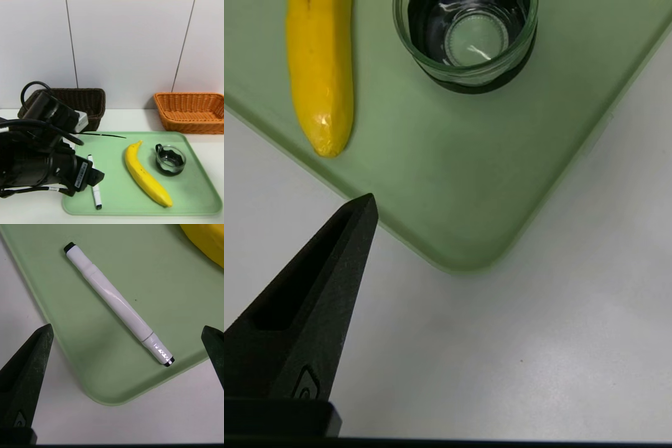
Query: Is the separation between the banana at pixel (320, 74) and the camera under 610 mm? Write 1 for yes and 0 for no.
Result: 1
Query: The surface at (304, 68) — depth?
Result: About 246 mm.
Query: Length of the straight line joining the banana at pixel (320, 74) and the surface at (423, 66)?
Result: About 64 mm.
